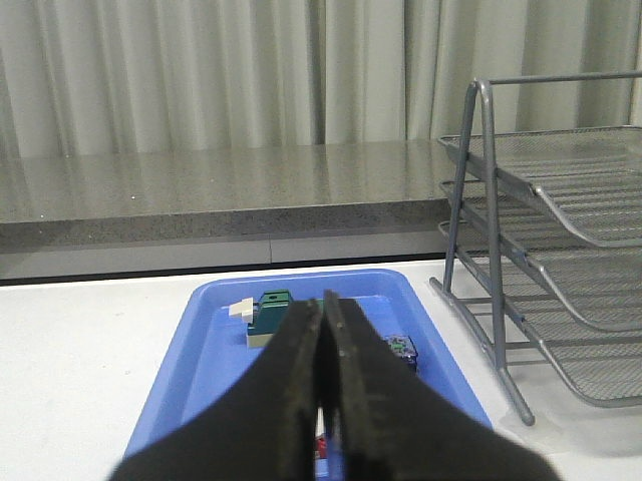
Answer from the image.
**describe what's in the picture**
A blue tray with a few small objects sits on a white surface behind a blurry dark gripper, with a metal mesh rack on the right and a pale curtain at the back.

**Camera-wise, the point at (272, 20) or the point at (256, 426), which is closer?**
the point at (256, 426)

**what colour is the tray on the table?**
The tray is blue.

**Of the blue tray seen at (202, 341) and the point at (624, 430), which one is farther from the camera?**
the blue tray seen at (202, 341)

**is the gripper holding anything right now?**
It doesn't look like it's holding anything; the dark, blurry gripper is just in front of the tray.

